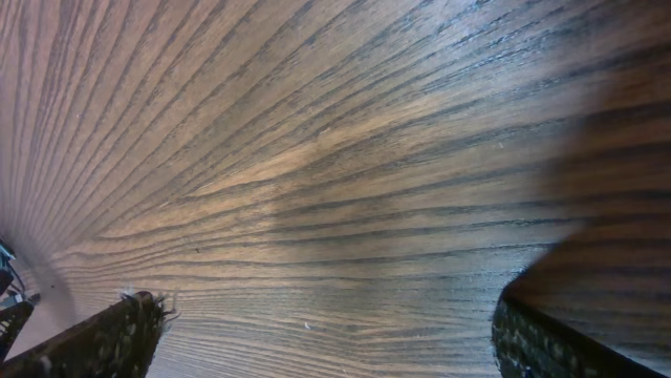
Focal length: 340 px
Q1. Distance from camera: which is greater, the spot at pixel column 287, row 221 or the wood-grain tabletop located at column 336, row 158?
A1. the spot at pixel column 287, row 221

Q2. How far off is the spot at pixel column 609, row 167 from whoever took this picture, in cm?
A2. 7.0 centimeters

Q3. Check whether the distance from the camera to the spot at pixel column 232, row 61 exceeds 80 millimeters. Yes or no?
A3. yes

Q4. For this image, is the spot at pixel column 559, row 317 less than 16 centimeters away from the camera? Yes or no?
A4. yes

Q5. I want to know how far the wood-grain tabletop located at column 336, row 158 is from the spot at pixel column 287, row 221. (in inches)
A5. 1.4 inches

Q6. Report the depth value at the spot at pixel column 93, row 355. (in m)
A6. 0.066 meters

